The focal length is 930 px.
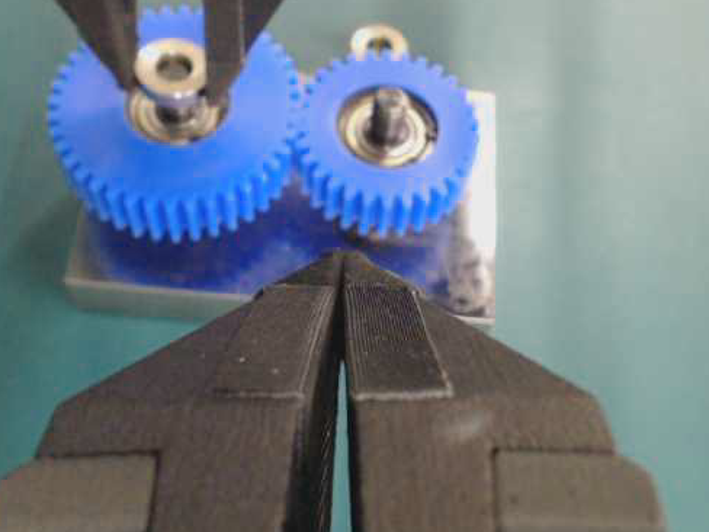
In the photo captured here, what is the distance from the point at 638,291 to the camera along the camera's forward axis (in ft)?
1.14

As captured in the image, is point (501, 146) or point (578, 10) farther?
point (578, 10)

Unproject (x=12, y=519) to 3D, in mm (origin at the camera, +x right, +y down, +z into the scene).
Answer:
(-27, 20, 73)

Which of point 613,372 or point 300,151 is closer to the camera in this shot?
point 300,151

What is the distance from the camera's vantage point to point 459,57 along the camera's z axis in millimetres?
393

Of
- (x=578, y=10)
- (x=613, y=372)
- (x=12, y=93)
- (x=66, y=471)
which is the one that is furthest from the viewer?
(x=578, y=10)

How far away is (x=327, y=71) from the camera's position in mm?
309

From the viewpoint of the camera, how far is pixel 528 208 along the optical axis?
0.36m

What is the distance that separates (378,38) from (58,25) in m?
0.14

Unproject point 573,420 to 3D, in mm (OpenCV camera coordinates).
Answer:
(19, 14, 82)

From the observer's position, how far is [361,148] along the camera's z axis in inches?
11.66

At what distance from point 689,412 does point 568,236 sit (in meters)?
0.08

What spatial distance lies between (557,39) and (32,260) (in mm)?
236

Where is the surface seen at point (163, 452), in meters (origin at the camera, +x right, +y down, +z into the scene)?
(-0.016, 0.016, 0.079)

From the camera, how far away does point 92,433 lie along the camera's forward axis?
0.08 meters

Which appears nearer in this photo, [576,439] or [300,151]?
[576,439]

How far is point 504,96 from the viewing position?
38.5 cm

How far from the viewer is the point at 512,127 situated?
14.89 inches

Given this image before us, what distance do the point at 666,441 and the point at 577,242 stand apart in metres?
0.08

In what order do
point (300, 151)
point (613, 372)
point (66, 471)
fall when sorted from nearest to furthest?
point (66, 471) < point (300, 151) < point (613, 372)

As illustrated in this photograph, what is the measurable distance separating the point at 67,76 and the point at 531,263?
0.586 feet

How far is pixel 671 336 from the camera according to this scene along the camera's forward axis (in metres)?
0.34

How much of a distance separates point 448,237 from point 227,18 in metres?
0.13
